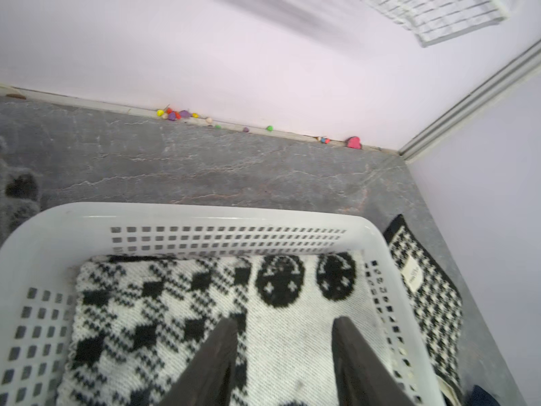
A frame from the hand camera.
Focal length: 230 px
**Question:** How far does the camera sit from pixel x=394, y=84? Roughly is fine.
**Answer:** Approximately 45 cm.

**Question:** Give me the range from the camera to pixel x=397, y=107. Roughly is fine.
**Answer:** The camera is 51 cm from pixel x=397, y=107.

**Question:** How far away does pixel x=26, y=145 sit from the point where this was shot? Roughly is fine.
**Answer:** Depth: 27 cm.

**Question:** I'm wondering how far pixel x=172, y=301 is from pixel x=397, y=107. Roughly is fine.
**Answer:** Close to 57 cm.

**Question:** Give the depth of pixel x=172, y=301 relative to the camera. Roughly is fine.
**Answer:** Roughly 21 cm from the viewpoint.

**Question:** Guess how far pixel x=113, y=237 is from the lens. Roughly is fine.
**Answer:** Estimated at 19 cm.

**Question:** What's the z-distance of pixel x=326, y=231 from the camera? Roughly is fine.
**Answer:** 28 cm or so.

